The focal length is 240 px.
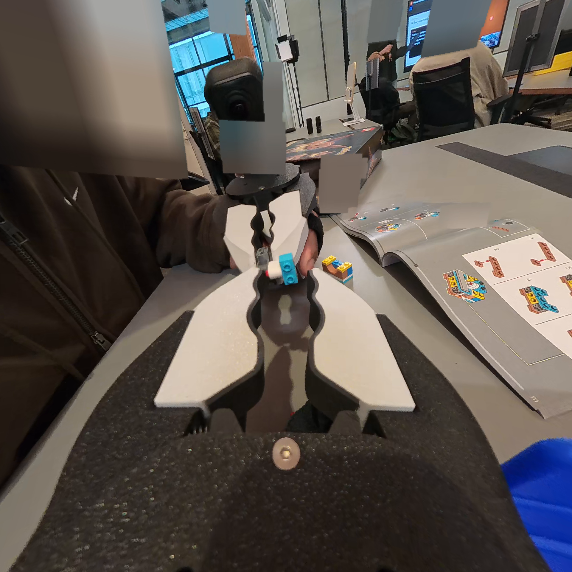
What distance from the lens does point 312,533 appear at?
4.0cm

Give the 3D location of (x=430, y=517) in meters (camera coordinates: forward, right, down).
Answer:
(0.042, 0.025, 0.041)

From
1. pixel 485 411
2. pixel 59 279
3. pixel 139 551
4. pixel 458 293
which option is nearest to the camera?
pixel 139 551

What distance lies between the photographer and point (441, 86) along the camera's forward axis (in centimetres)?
162.6

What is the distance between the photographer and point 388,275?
266mm

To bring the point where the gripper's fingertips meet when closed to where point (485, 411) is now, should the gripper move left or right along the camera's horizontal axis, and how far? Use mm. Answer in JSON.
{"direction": "right", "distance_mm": 123}

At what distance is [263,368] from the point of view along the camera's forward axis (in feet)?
0.258

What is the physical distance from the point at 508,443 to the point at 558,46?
3656 mm

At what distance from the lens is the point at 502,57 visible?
4.366 m

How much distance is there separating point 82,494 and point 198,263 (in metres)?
0.334

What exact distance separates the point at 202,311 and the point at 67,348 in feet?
0.778

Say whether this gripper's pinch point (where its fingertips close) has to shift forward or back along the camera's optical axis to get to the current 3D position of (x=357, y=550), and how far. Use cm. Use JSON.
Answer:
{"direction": "back", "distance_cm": 10.6}

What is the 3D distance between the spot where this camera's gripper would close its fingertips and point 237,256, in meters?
0.045

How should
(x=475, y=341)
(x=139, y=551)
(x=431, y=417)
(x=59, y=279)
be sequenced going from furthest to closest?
(x=59, y=279) → (x=475, y=341) → (x=431, y=417) → (x=139, y=551)

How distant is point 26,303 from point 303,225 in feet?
0.810

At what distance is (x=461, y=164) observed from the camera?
1.543 feet

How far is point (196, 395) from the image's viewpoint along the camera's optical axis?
2.53 inches

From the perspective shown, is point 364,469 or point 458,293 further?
point 458,293

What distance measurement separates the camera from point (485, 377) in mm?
163

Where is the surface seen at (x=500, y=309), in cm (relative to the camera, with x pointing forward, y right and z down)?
(18.7, 16.7, 1.9)

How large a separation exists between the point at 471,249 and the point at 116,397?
27.7 centimetres

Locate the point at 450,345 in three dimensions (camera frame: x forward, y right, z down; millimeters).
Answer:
(186, 128, 46)

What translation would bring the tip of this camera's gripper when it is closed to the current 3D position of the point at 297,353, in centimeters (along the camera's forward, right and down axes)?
(6.7, 1.0, 6.8)

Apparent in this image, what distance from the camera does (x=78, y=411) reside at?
0.710 feet

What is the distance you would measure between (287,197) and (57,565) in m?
0.206

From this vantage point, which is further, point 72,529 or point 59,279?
point 59,279
